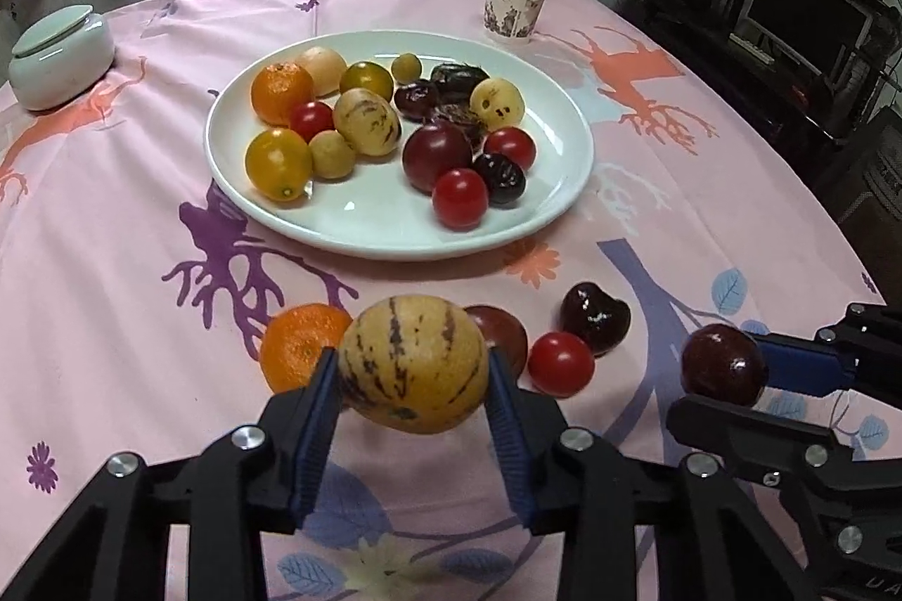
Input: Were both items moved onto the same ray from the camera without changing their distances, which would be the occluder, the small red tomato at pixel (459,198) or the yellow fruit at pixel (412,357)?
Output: The yellow fruit
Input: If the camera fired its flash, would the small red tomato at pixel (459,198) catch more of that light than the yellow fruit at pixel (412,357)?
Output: No
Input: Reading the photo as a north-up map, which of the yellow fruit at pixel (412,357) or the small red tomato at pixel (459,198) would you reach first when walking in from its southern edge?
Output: The yellow fruit
